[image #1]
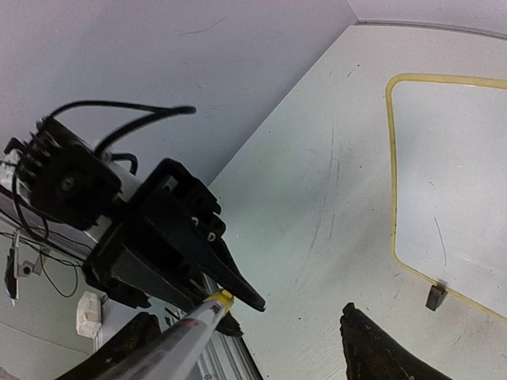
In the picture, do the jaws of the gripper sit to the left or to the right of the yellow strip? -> Left.
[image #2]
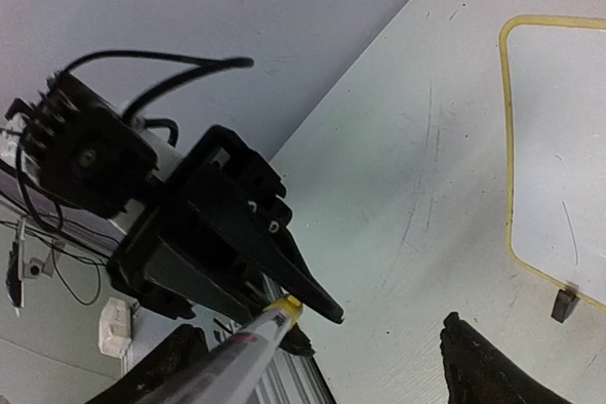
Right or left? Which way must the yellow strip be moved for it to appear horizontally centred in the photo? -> Left.
